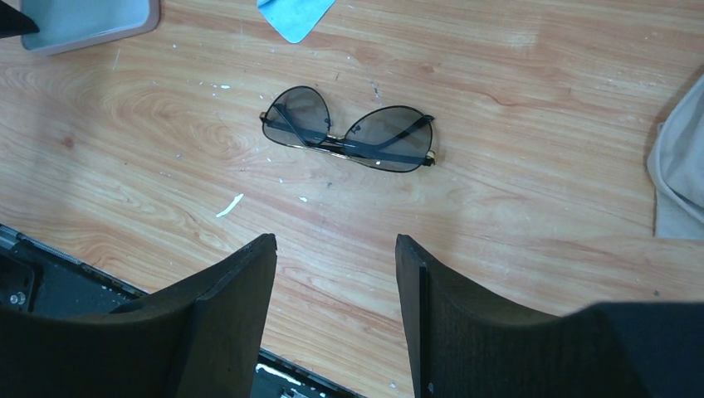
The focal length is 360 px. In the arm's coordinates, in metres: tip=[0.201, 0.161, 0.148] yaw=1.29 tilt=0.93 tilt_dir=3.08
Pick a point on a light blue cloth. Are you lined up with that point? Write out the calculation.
Light blue cloth: at (294, 16)
Spot straight below the gripper: (390, 227)
Offset right in the image ≈ -0.078 m
Offset up in the image ≈ 0.174 m
Image right, in the arm's axes = (cos(yaw), sin(yaw)) = (cos(1.29), sin(1.29)) = (0.277, 0.961)
Image up, in the arm's axes = (-sin(yaw), cos(yaw)) = (-0.961, 0.277)
Move = offset right × image right + offset up × image up = -0.078 × (0.277, 0.961) + 0.174 × (-0.961, 0.277) = (-0.189, -0.027) m
Target = tip + move = (0.201, 0.161) + (-0.189, -0.027) = (0.012, 0.134) m
Distance to move = √((-0.189)² + (-0.027)²) = 0.191 m
Lined up (within 0.02 m)? 0.191 ≥ 0.02, so no
